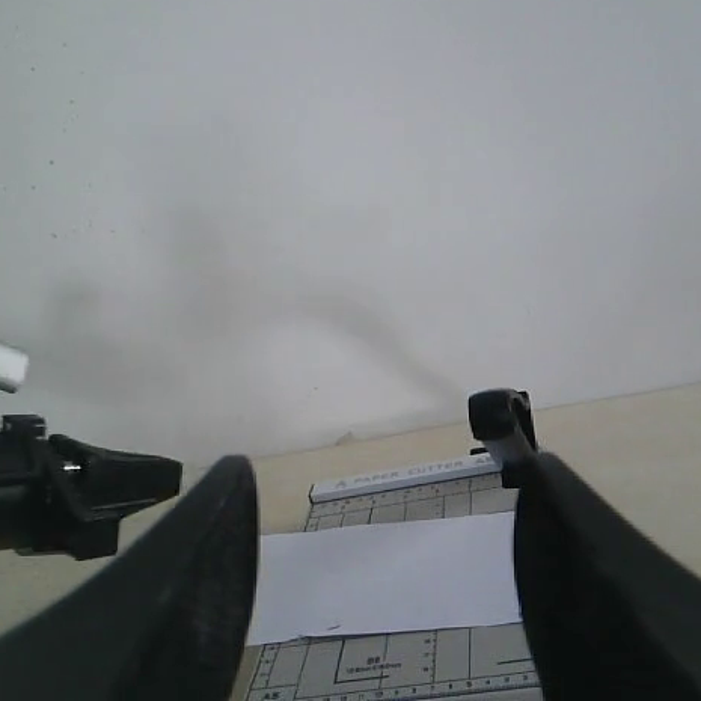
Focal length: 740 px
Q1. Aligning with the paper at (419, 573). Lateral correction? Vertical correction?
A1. right by 24 millimeters; down by 269 millimeters

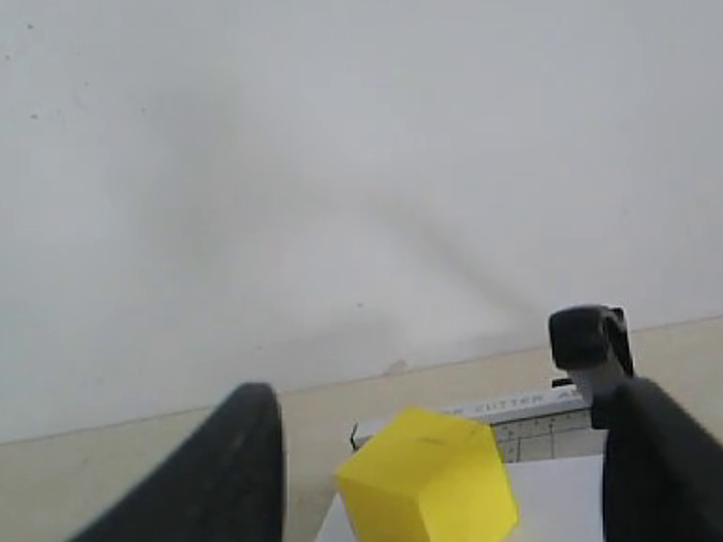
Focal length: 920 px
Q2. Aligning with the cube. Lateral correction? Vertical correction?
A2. left by 6 millimeters; down by 217 millimeters

